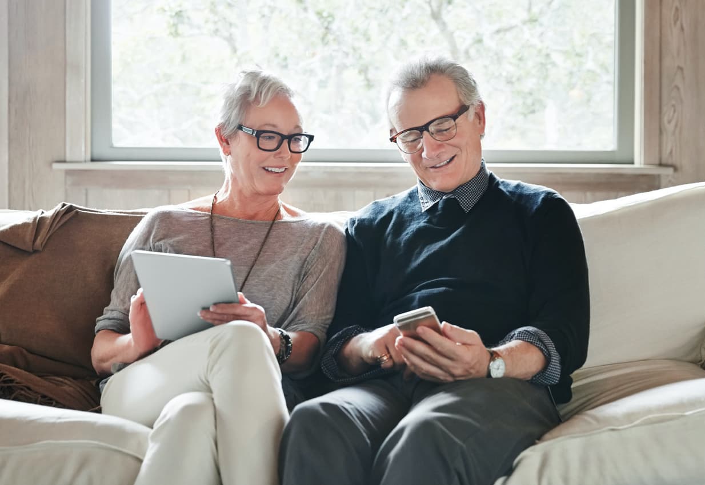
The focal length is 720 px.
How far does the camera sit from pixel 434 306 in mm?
1604

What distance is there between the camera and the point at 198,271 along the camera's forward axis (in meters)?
1.35

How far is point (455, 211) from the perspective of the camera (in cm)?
169

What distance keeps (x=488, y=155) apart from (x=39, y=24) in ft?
5.55

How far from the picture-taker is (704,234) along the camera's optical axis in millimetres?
1776

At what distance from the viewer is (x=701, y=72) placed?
2.56 meters

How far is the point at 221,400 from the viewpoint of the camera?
4.20 feet

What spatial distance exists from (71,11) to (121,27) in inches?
7.0

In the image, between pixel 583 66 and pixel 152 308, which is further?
pixel 583 66

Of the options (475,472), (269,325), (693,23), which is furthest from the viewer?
(693,23)

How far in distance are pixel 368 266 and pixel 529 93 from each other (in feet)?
4.08

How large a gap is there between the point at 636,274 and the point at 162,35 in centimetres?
187

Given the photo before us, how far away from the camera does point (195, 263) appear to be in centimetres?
133

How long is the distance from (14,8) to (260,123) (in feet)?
4.46

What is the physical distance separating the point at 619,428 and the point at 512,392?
197mm

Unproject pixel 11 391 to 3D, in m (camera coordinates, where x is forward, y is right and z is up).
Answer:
(1.69, -0.80, -0.35)

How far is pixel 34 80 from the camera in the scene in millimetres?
2596

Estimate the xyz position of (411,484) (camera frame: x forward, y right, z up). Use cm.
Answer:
(115, 9, -39)

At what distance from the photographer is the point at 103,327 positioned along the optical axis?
170 centimetres

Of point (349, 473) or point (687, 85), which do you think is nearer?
point (349, 473)

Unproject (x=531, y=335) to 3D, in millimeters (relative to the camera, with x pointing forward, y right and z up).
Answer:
(1449, 360, -187)

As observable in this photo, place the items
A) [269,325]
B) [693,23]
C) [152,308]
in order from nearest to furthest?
[152,308] < [269,325] < [693,23]

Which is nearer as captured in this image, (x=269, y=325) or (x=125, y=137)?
(x=269, y=325)
